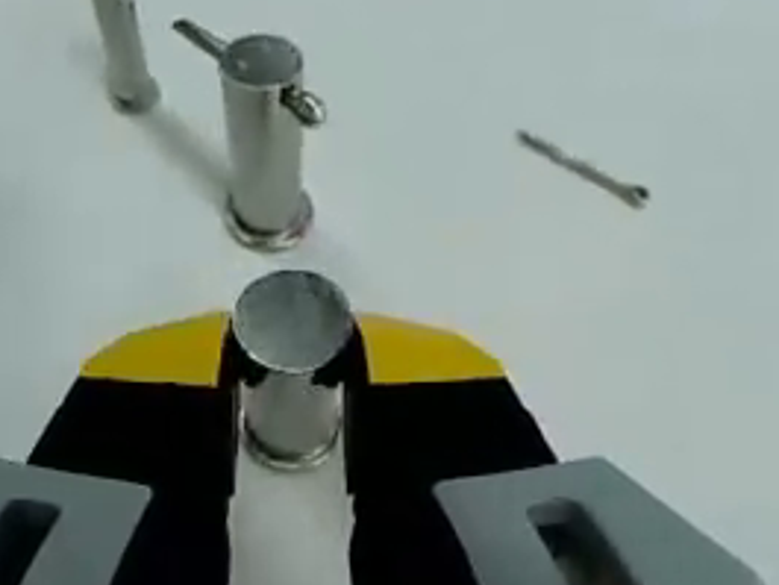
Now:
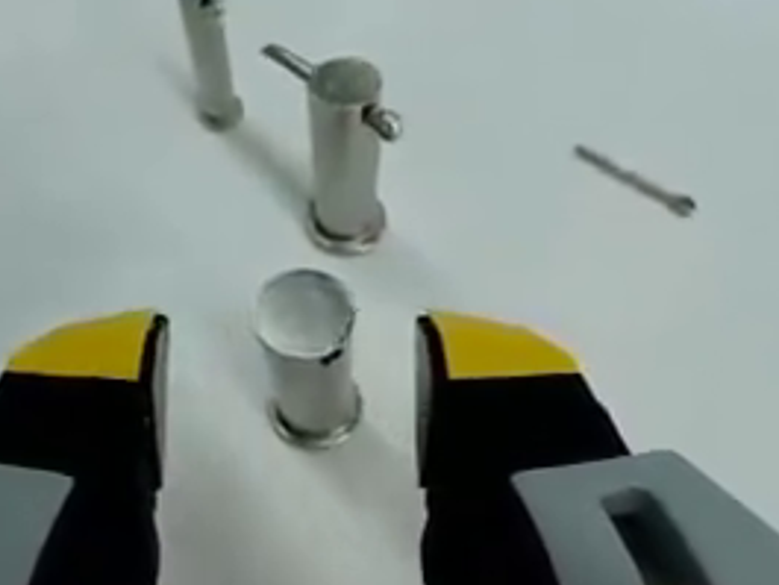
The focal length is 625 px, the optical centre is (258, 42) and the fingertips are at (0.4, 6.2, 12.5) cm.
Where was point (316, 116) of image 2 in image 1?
[230, 98]
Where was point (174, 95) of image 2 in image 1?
[87, 78]
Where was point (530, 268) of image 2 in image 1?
[469, 262]
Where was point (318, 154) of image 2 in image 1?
[235, 140]
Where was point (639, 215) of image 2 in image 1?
[587, 204]
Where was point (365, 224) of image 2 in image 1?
[291, 218]
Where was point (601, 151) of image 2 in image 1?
[545, 138]
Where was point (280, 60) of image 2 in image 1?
[192, 36]
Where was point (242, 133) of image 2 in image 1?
[158, 118]
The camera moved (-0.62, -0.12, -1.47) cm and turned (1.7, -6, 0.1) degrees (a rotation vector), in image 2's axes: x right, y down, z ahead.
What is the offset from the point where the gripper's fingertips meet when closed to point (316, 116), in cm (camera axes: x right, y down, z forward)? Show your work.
Match in image 1: (230, 98)
Lens distortion: small
Corrected for the turn = (230, 98) rotated by (-1.7, 6, -0.1) degrees = (296, 117)
Shift in x = 296 - 316 = -20 px
Pixels from centre = 296 - 258 = 38 px
Depth = (focal length × move right - pixels from centre × move ahead) / shift = (625 × (-0.62) - 38 × (-1.47)) / (-20) = (-387.5 - (-55.86)) / (-20) = -331.64 / (-20) = 16.6 cm
Right of the camera = (x - centre x) × depth / focal length = (316 - 258) × 16.6 / 625 = 1.5 cm
Down from the camera = (y - centre y) × depth / focal length = (116 - 42) × 16.6 / 625 = 2.0 cm
From the fingertips = (right, down, depth) - fingertips = (1.5, 2.0, 16.6) - (0.4, 6.2, 12.5) = (1.1, -4.2, 4.1) cm
If I closed now, would that point be between the fingertips? no
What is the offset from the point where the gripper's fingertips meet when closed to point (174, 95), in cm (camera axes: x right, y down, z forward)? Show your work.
Match in image 1: (87, 78)
Lens distortion: too large to triangulate
Depth by eye ≈ 25.8 cm
Right of the camera = (x - centre x) × depth / focal length = (174 - 258) × 25.8 / 625 = -3.5 cm
Down from the camera = (y - centre y) × depth / focal length = (95 - 42) × 25.8 / 625 = 2.2 cm
From the fingertips = (right, down, depth) - fingertips = (-3.5, 2.2, 25.8) - (0.4, 6.2, 12.5) = (-3.9, -4.0, 13.3) cm
If I closed now, would that point be between the fingertips? no
